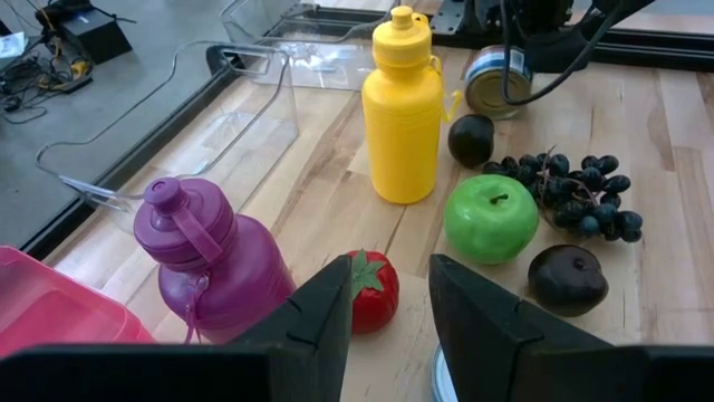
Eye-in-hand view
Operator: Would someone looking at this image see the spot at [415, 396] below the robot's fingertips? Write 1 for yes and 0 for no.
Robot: 1
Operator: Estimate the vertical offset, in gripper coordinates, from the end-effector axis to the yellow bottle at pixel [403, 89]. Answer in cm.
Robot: 4.2 cm up
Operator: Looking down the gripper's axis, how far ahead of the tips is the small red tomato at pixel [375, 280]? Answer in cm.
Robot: 14.5 cm
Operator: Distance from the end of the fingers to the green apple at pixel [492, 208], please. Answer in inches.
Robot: 8.6 in
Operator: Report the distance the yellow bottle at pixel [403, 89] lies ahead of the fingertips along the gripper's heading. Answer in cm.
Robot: 22.1 cm
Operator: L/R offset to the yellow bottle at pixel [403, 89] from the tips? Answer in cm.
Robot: 2.5 cm right
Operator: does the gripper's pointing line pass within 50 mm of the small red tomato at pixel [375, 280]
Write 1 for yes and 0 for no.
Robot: 0
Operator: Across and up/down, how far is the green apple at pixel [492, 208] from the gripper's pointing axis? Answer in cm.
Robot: 10.0 cm right, then 5.1 cm down
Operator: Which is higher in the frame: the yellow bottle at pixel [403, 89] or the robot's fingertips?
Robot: the yellow bottle at pixel [403, 89]
